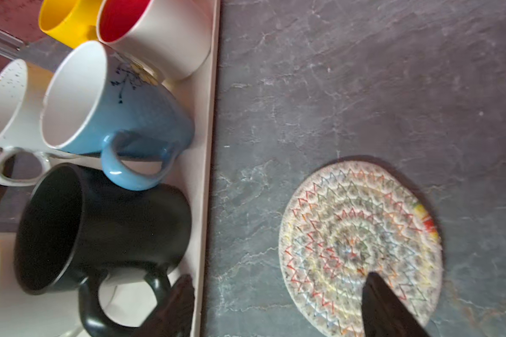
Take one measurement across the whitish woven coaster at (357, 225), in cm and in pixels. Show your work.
Physical size ≈ 10.5 cm
Edges: (284, 282), (433, 222)
Size in the image = √((433 − 284)² + (282 − 222)²) = 161 px
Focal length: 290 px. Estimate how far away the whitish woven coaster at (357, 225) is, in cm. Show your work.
Distance from the camera = focal length × physical size / size in the image = 290 × 10.5 / 161 = 18.9 cm
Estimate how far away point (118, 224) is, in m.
0.19
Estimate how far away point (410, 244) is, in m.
0.18
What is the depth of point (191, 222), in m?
0.26
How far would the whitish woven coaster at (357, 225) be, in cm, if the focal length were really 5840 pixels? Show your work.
Distance from the camera = focal length × physical size / size in the image = 5840 × 10.5 / 161 = 380.9 cm
